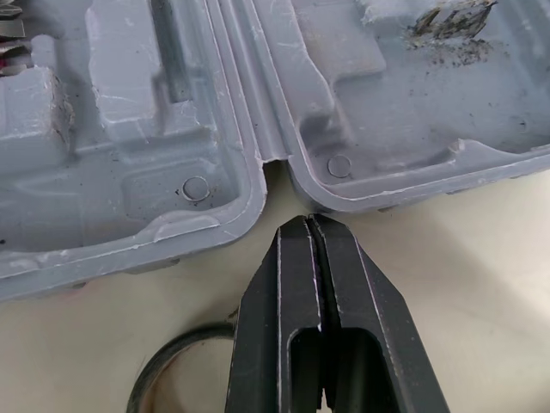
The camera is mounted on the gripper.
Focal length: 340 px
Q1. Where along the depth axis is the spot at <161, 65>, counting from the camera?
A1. 9.7 centimetres

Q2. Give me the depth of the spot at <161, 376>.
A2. 8.9 centimetres

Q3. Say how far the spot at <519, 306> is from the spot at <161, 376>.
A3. 10.8 centimetres

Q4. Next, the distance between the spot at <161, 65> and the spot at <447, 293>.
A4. 10.9 centimetres

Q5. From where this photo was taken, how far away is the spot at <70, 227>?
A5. 9.5 centimetres

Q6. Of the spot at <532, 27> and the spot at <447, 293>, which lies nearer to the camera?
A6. the spot at <447, 293>

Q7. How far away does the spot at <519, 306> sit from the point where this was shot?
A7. 10.3 centimetres

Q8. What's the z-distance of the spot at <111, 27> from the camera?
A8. 9.8 centimetres

